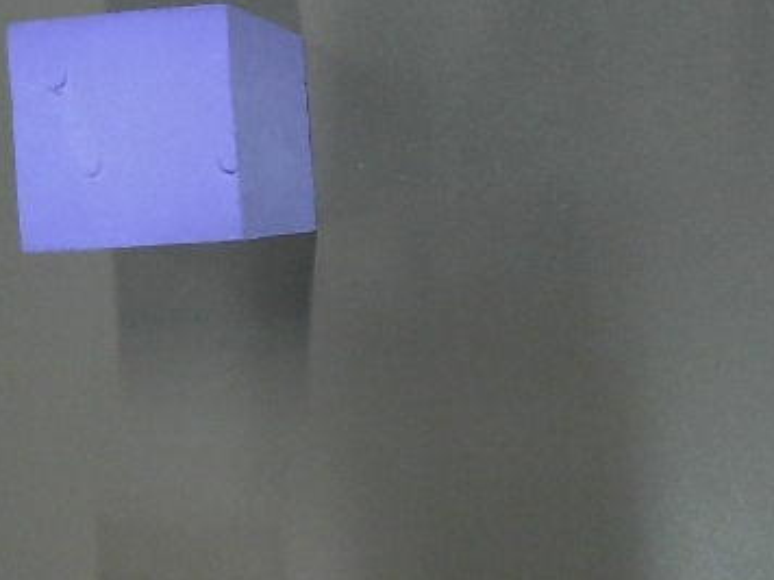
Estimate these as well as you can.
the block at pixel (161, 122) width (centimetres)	8.2
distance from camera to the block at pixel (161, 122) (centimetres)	25.6
